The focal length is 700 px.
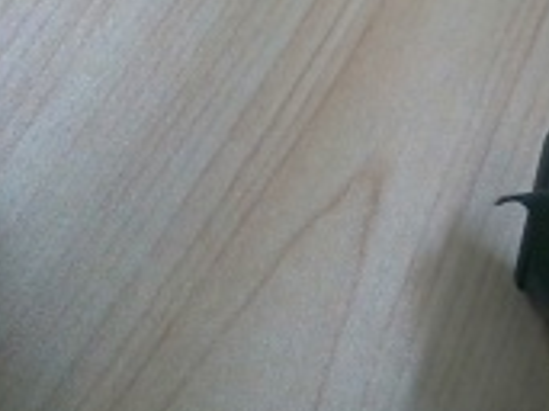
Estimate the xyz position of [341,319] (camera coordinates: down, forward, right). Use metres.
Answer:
(0.016, 0.101, 0.009)

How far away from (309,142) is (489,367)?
0.041 m

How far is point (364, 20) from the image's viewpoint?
0.395 feet

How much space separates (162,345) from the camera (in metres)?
0.096

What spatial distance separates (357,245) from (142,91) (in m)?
0.041

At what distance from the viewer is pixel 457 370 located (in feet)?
0.332

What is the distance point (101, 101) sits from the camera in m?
0.108

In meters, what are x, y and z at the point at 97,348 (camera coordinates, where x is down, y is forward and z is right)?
(0.020, 0.095, -0.024)

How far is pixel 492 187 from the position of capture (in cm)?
11.2

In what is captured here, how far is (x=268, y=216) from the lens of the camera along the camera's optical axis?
0.345ft

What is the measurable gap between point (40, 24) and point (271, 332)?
0.206 ft

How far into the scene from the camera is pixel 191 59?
0.113 m

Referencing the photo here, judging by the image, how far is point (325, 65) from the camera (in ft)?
0.381

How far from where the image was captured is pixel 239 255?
0.102m

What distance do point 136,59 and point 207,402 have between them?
5.5 centimetres

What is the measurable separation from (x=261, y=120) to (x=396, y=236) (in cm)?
2.7

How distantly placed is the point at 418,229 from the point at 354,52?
3.1cm

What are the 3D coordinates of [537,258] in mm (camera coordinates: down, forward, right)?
(7, 98, 34)
